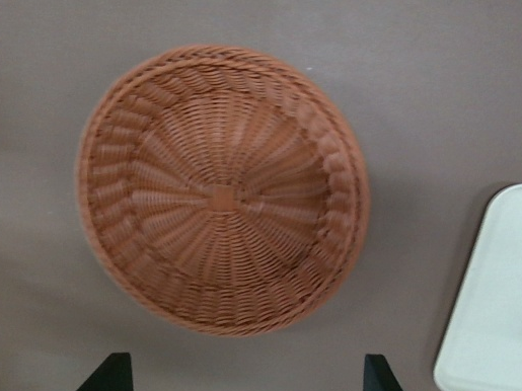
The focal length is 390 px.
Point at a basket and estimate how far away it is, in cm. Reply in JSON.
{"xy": [222, 180], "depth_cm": 41.9}
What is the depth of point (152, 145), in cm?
41.7
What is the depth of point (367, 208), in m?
0.371
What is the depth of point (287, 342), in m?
0.491
